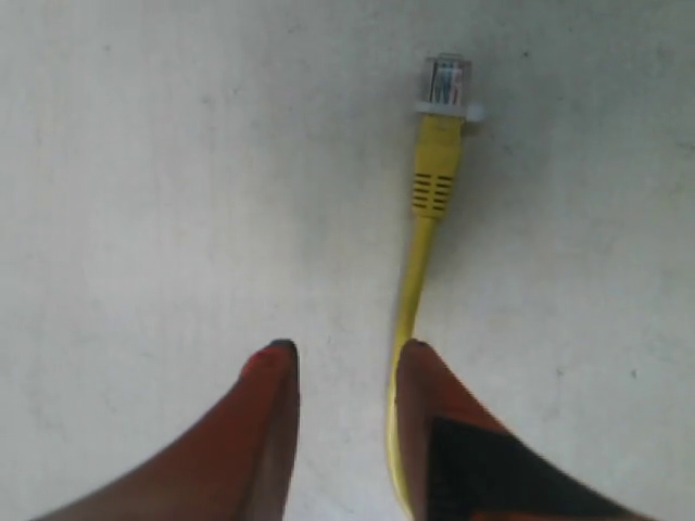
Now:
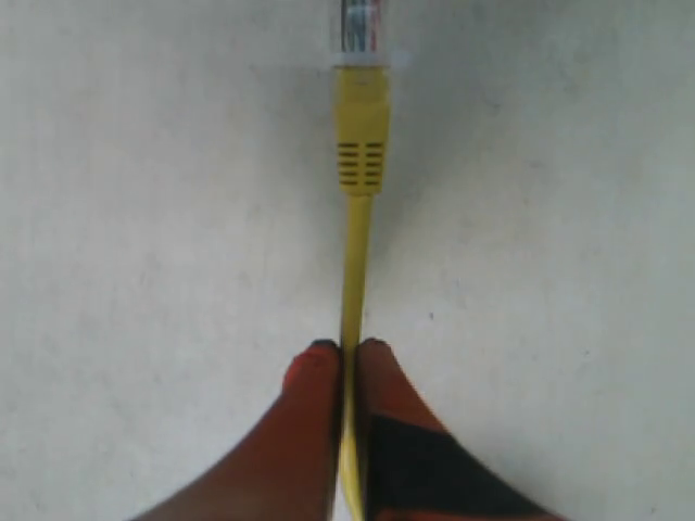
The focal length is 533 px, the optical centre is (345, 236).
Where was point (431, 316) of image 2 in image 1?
[637, 370]
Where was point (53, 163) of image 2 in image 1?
[249, 232]
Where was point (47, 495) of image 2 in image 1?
out of view
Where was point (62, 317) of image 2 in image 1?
hidden
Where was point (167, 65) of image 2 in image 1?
[347, 134]
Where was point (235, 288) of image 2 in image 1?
hidden
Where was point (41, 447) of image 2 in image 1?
hidden
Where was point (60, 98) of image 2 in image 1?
[253, 173]
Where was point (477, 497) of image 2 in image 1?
on the gripper
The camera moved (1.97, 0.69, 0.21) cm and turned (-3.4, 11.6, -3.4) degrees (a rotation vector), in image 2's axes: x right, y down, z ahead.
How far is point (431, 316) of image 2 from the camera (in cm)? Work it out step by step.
In image 1: (637, 370)
Lens distortion: small
Corrected for the turn = (637, 370) rotated by (3.4, -11.6, 3.4) degrees = (500, 340)
Parallax in x = 500 - 431 = 69 px
Pixels from centre = 500 - 345 = 155 px
Depth = (focal length * move right - pixels from centre * move ahead) / parallax = (533 * 1.97 - 155 * 0.21) / 69 = (1050.01 - 32.55) / 69 = 1017.46 / 69 = 14.7 cm
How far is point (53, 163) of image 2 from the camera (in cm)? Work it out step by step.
In image 1: (249, 232)
Lens distortion: small
Corrected for the turn = (249, 232) rotated by (3.4, -11.6, 3.4) degrees = (133, 190)
Parallax in x = 133 - 53 = 80 px
Pixels from centre = 133 - 345 = -212 px
Depth = (focal length * move right - pixels from centre * move ahead) / parallax = (533 * 1.97 - (-212) * 0.21) / 80 = (1050.01 - (-44.52)) / 80 = 1094.53 / 80 = 13.7 cm
